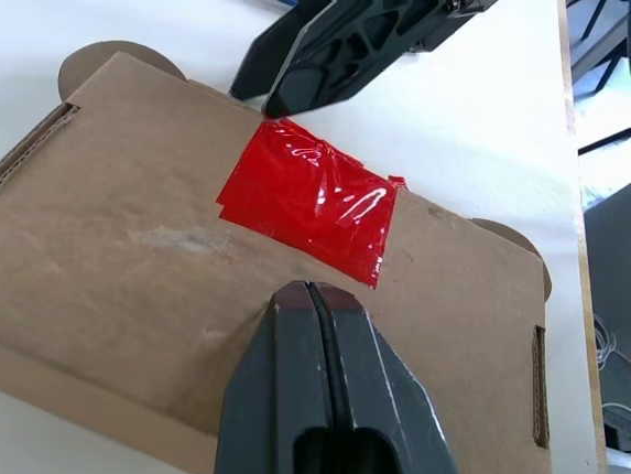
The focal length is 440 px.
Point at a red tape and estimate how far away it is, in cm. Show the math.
Position in the image: (294, 190)
Opposite edges: (239, 162), (388, 230)
Apparent size = √((388 − 239)² + (230 − 162)²) = 164 px
Actual size ≈ 4.6 cm
Distance from the camera = focal length × actual size ÷ apparent size = 440 × 4.6 ÷ 164 = 12.3 cm
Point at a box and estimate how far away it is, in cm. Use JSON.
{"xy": [94, 291], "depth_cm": 9.0}
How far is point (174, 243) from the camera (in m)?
0.101
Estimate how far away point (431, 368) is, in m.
0.105
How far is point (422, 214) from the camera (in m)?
0.130
